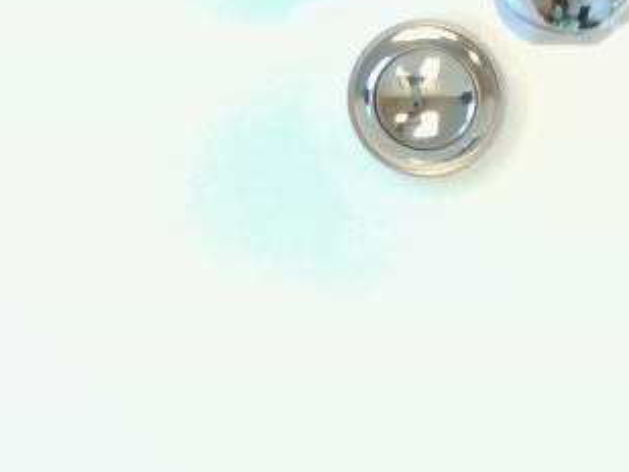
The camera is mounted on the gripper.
Find the distance between the drain @ 426,96 and the camera. I need it in centimeters. Digits only. -> 52.1
what depth is pixel 167,348 at
I need it in centimeters. Digits only. -> 52.6
what depth is pixel 180,98 at
I need it in centimeters. Digits only. -> 52.7
How far away from the viewer does pixel 208,373 sit, in centimeters? Digits only. -> 52.6
Judging from the image, how far is pixel 208,373 from the drain @ 426,96, in centimeters? Digits only. -> 14.9
how far is pixel 180,98 from pixel 78,147 in real life
I need it in centimeters. Digits only. -> 4.9
What distance separates pixel 475,411 from pixel 226,127, in centimeters? Digits only. -> 15.8
Give me the range from the camera to pixel 528,336. I need it in centimeters. Digits only. -> 52.8
